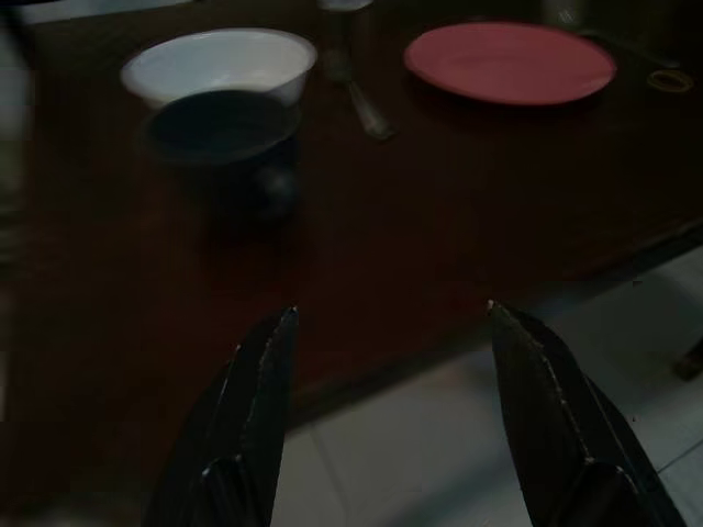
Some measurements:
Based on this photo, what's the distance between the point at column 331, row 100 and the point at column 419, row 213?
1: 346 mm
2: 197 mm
2: 197 mm
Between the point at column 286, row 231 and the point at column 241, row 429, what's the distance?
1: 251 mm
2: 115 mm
1: 251 mm
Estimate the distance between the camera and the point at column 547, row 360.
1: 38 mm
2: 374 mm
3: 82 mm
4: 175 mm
3: 82 mm
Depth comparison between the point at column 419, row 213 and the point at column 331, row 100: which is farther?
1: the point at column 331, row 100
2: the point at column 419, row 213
1: the point at column 331, row 100
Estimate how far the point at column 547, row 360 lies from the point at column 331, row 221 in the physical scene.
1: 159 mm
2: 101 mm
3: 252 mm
3: 252 mm
